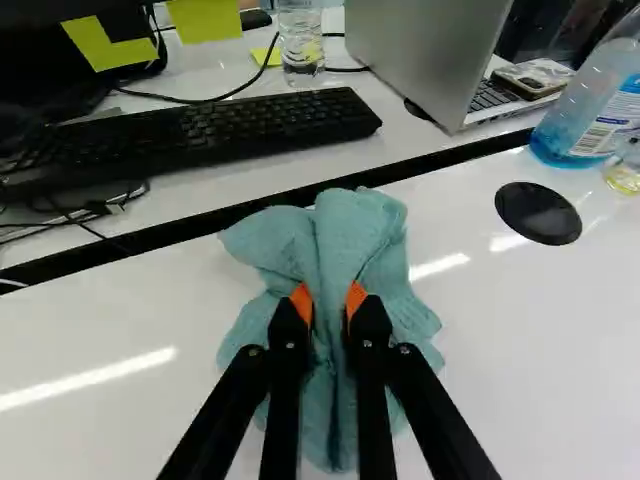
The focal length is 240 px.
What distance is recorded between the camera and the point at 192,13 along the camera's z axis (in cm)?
26.5

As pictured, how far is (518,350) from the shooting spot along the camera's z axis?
0.618 ft

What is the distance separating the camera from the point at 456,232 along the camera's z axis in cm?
24.9

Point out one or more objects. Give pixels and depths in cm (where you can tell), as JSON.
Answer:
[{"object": "laptop", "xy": [424, 56], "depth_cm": 30.4}, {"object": "black keyboard", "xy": [199, 130], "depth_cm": 27.9}, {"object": "clear vessel", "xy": [301, 47]}]

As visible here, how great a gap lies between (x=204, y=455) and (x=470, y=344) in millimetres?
192

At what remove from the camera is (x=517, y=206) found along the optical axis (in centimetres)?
26.5

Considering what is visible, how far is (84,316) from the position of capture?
0.661 ft

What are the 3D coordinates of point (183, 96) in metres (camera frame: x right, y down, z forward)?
(-0.235, -0.246, 0.381)

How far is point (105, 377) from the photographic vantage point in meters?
0.18

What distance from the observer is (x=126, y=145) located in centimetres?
26.6

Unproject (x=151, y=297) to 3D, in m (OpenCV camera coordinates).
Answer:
(-0.159, 0.044, 0.212)

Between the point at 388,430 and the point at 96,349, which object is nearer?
the point at 388,430

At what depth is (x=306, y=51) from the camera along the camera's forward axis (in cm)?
34.0

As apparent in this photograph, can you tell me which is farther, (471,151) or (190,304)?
(471,151)

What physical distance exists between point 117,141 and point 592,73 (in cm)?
51.9

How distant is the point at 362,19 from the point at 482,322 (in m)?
0.48

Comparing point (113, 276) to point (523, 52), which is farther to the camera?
point (523, 52)

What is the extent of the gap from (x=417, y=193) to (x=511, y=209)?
103mm
